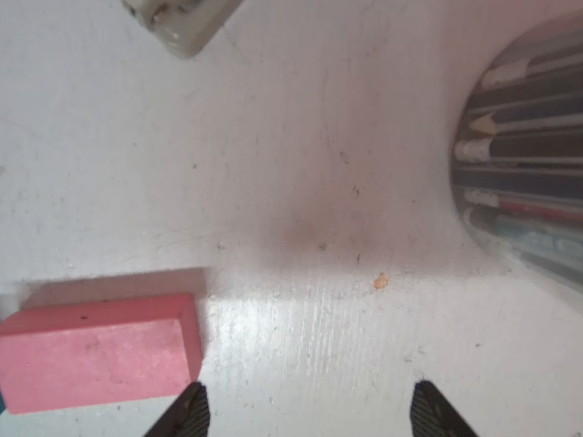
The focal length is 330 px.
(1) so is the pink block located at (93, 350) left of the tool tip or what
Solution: Yes.
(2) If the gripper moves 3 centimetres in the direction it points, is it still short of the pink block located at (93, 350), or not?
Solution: No.
